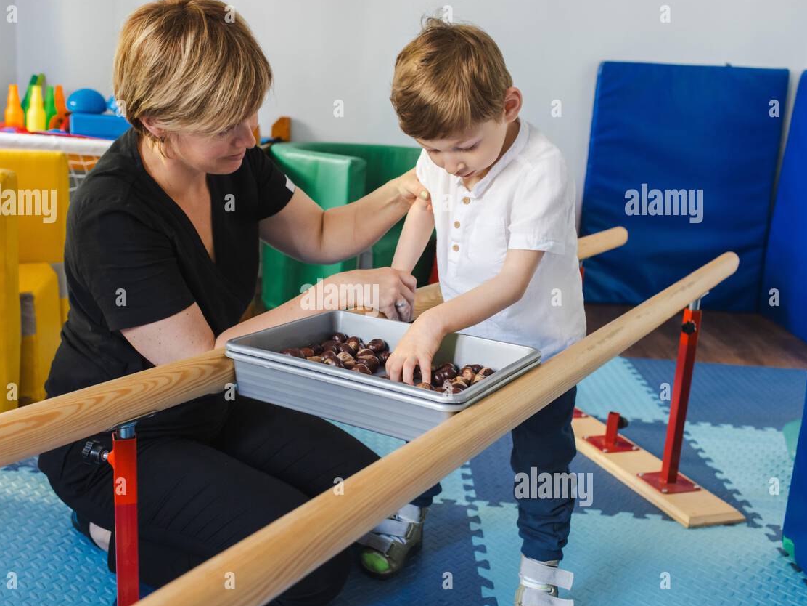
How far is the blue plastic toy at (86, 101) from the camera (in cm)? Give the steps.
Opposite edges: (66, 101), (107, 102)
Actual size ≈ 16.9 cm
Size in the image = √((107 - 66)² + (102 - 101)²) = 41 px
Focal length ≈ 860 px
Depth = focal length × actual size / size in the image = 860 × 16.9 / 41 = 354.5 cm
